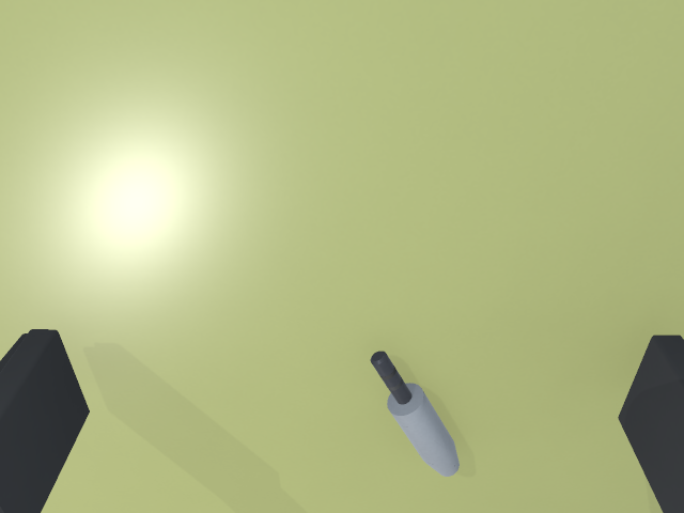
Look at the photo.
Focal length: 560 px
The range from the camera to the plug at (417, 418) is 115 millimetres.
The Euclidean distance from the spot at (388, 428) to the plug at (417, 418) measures 17 millimetres.
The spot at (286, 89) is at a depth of 83 millimetres.
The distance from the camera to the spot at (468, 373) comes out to 118 millimetres.
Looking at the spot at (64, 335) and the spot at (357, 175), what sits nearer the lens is the spot at (357, 175).
